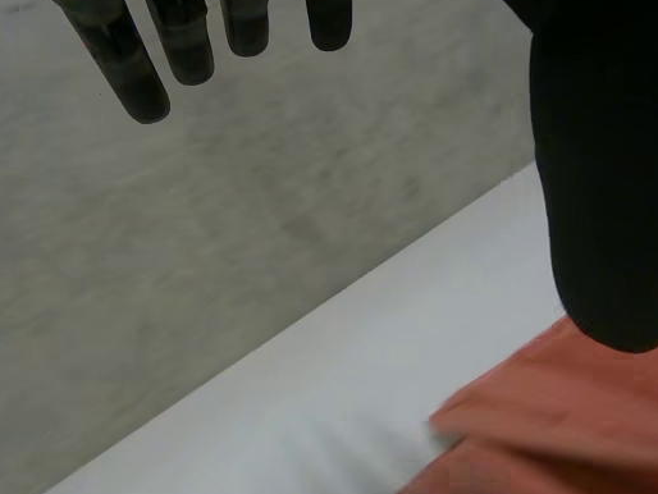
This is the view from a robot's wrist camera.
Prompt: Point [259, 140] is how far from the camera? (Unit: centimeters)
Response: The camera is 66.9 centimeters from point [259, 140].

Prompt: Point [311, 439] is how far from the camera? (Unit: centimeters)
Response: The camera is 38.7 centimeters from point [311, 439].

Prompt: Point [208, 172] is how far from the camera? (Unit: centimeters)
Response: The camera is 64.8 centimeters from point [208, 172].

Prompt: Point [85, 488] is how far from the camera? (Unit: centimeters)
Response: The camera is 53.4 centimeters from point [85, 488].

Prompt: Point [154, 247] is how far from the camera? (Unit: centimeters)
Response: The camera is 62.7 centimeters from point [154, 247].

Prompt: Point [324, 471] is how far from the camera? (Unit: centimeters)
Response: The camera is 34.2 centimeters from point [324, 471].

